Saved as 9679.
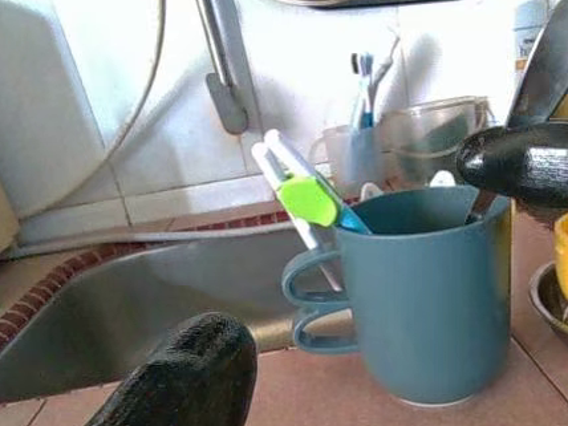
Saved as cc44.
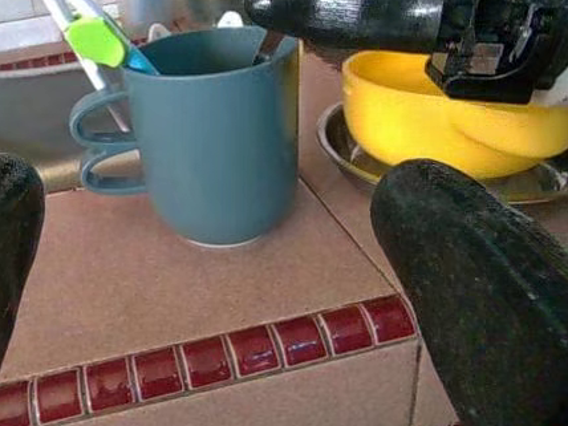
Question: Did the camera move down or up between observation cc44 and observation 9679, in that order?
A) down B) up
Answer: B

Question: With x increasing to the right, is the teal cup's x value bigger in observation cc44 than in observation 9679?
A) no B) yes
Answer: A

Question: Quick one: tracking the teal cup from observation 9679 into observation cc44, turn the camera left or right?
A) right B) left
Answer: B

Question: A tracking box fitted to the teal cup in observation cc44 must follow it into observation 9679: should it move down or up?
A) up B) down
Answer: B

